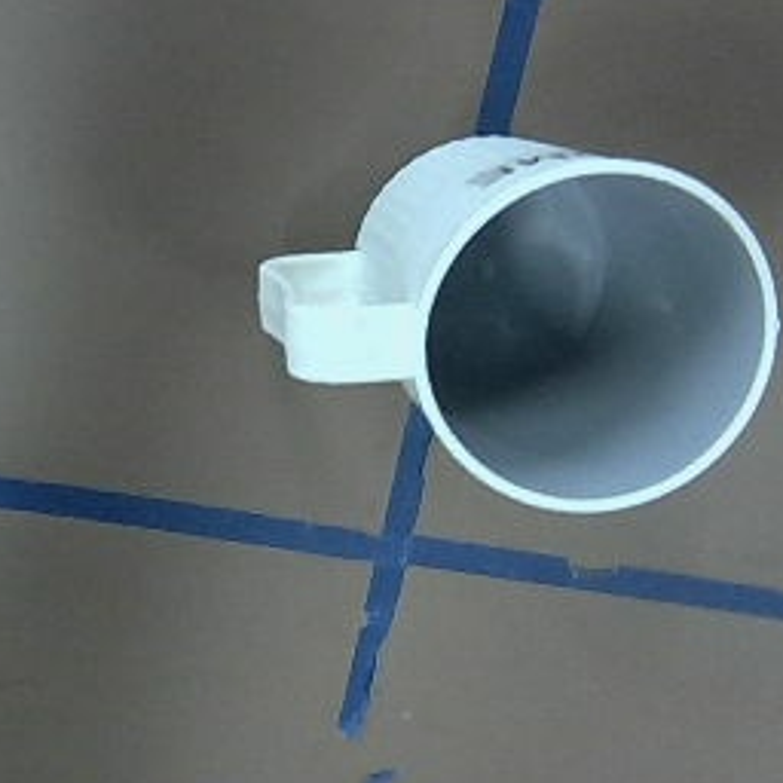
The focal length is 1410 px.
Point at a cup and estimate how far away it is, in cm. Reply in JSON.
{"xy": [573, 310], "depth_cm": 41.7}
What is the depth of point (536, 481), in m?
0.34
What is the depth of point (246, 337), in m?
0.41
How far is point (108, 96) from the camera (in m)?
0.39
